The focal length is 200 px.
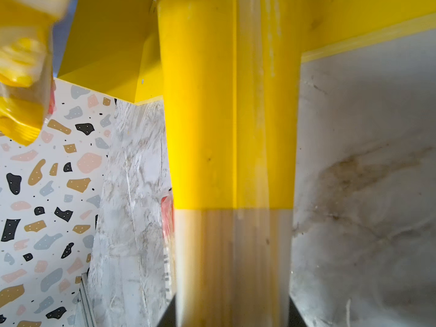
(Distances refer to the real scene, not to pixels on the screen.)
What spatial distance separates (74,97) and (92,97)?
0.135 ft

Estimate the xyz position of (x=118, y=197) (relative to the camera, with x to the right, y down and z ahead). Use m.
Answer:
(-0.215, 0.069, 0.462)

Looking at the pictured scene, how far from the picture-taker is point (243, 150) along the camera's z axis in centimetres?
6.6

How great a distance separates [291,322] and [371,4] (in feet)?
0.500

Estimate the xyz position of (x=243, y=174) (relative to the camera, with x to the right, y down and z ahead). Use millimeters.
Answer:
(9, 3, 65)

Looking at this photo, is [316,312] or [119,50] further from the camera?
[119,50]

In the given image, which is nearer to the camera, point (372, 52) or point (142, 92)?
point (372, 52)

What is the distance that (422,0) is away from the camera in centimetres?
9.2

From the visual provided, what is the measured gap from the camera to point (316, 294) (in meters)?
0.124

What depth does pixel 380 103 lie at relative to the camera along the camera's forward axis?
10.9 centimetres

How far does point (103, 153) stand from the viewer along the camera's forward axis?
2.106 feet

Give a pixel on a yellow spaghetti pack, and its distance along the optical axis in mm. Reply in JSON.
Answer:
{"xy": [228, 141], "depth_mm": 67}

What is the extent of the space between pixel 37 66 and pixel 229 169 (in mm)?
127

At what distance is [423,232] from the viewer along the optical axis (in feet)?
0.295

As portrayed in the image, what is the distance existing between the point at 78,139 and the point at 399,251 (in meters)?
0.707

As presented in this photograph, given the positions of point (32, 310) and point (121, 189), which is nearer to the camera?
point (121, 189)

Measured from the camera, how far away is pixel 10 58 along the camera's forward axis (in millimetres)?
110

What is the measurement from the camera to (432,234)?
0.287 feet
